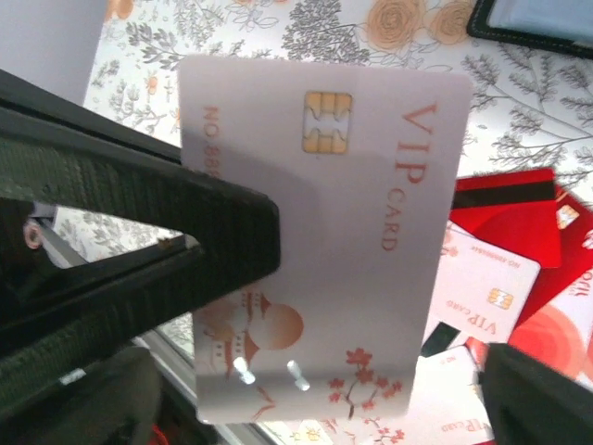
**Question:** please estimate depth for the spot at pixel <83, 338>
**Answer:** 7.3 centimeters.

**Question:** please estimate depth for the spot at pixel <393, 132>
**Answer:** 7.5 centimeters.

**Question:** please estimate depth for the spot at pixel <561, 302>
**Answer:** 20.3 centimeters.

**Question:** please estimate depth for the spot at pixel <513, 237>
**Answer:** 21.7 centimeters.

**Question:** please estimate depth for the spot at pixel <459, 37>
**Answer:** 24.0 centimeters.

